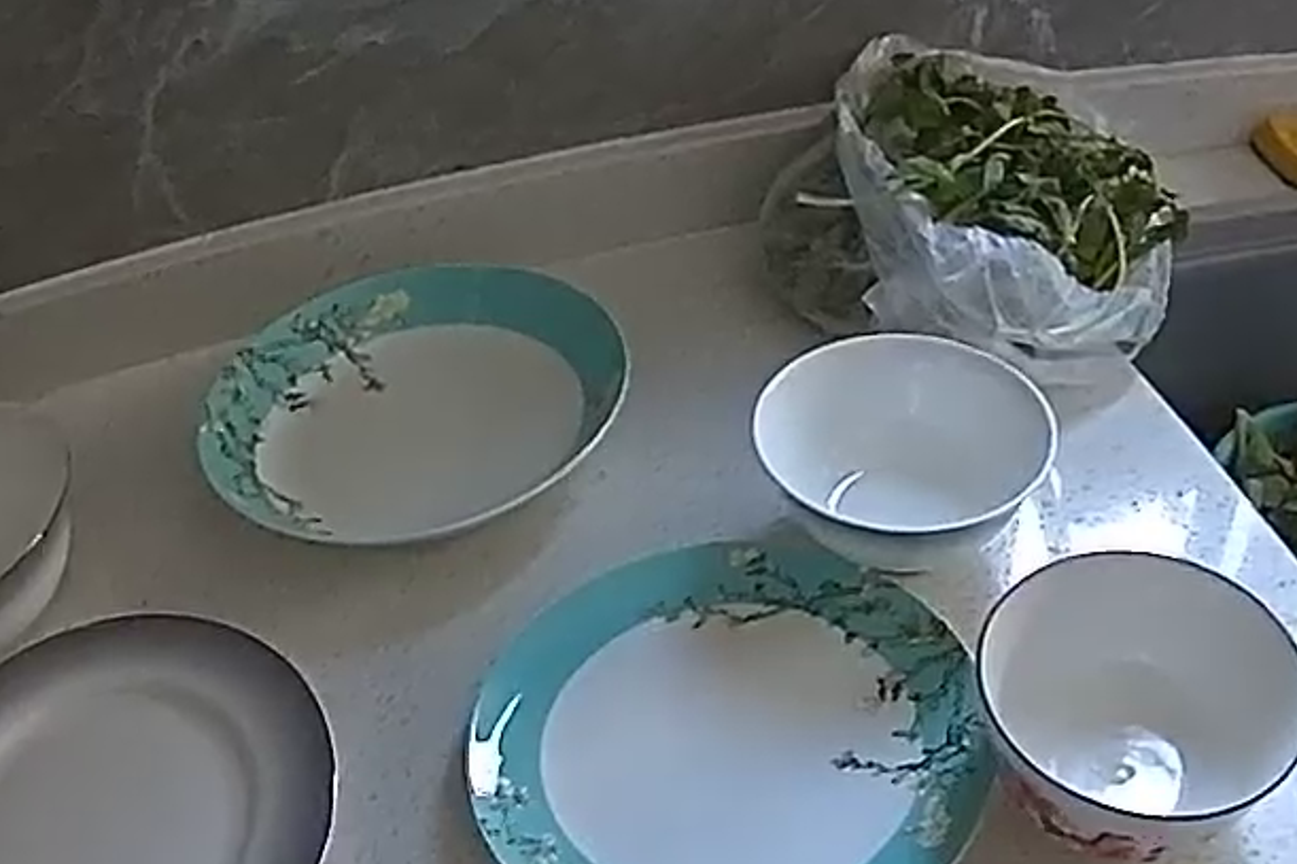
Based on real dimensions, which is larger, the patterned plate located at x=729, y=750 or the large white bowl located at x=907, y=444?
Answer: The patterned plate.
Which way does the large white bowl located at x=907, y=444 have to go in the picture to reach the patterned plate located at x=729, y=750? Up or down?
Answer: Down.
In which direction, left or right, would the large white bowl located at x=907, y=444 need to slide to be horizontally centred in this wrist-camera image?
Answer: Left.
